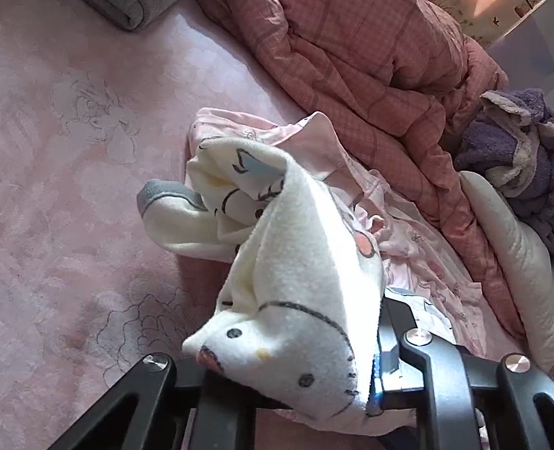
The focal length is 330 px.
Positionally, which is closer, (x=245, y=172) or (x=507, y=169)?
(x=245, y=172)

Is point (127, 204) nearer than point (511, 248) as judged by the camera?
Yes

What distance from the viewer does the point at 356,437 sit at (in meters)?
0.172

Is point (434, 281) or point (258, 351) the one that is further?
point (434, 281)

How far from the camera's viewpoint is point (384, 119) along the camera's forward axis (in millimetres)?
491

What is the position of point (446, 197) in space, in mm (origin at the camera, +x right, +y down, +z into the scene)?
(302, -46, 531)

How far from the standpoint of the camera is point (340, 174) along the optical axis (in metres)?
0.353

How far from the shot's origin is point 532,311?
1.664ft

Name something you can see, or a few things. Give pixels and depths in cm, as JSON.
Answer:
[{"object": "pink plaid quilt", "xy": [360, 45], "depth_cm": 39.9}, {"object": "purple fleece garment", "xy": [542, 174], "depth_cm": 51.0}, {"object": "pink printed garment", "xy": [419, 254], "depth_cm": 39.5}]

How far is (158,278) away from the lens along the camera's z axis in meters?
0.158

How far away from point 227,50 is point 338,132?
0.625 ft

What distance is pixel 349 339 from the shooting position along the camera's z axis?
6.9 centimetres

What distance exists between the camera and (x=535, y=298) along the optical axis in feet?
1.640

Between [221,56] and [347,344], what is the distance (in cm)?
36.0

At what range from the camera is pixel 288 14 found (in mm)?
389

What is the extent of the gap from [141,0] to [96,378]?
28.6cm

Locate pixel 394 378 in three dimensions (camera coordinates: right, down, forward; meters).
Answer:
(0.028, 0.040, 0.073)

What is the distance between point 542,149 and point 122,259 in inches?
29.21
